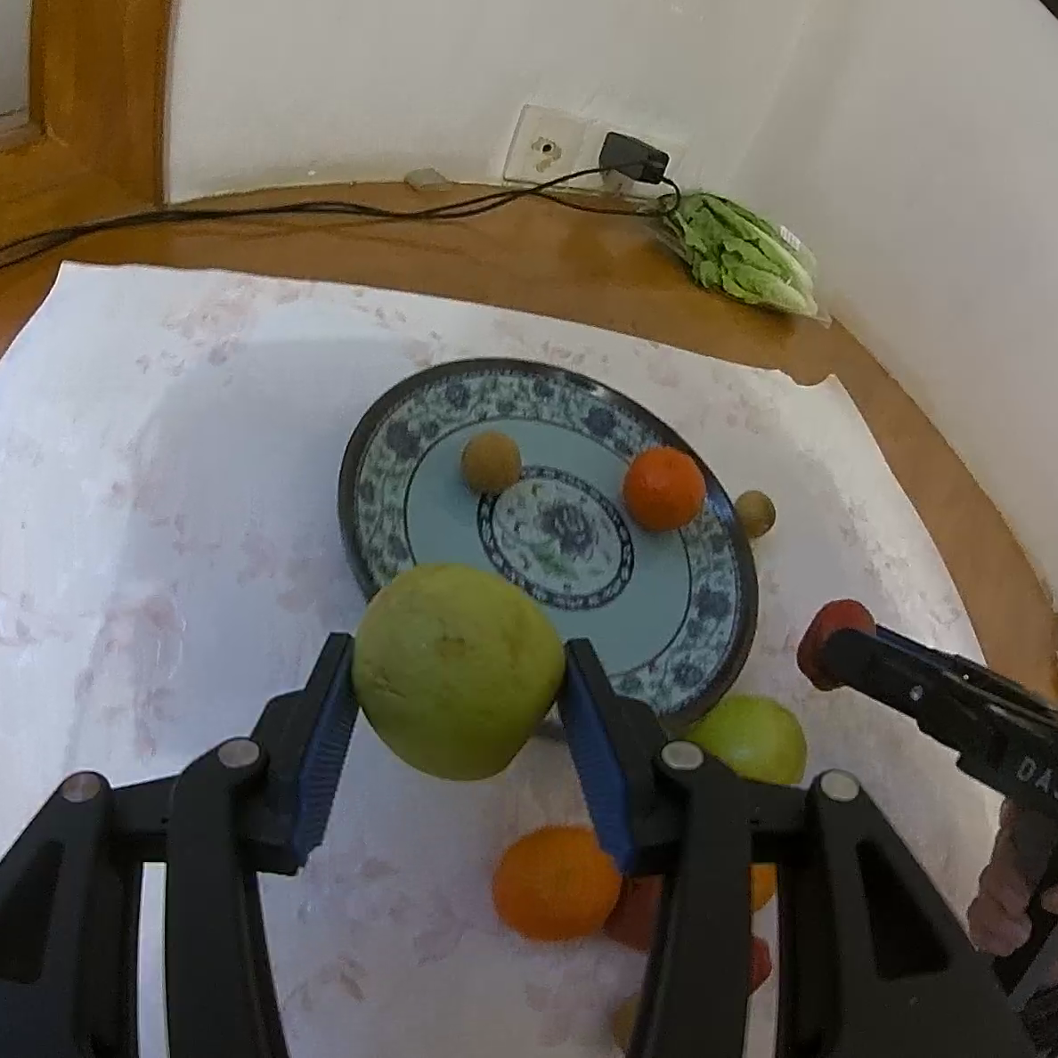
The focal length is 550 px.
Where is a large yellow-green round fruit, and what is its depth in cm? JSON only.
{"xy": [459, 662], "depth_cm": 9.5}
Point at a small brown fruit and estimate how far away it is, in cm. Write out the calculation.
Location: (489, 457)
Edges: (491, 431), (491, 493)
Size in pixels = 493 - 431 = 62 px
Actual size ≈ 2.4 cm
Depth = focal length · actual size / size in pixels = 550 · 2.4 / 62 = 21.3 cm
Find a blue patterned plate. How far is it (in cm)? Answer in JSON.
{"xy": [663, 606], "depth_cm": 20.5}
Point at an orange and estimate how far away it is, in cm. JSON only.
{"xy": [554, 883], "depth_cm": 11.2}
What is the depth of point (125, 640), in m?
0.147
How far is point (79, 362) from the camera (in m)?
0.210
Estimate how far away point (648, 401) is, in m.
0.297
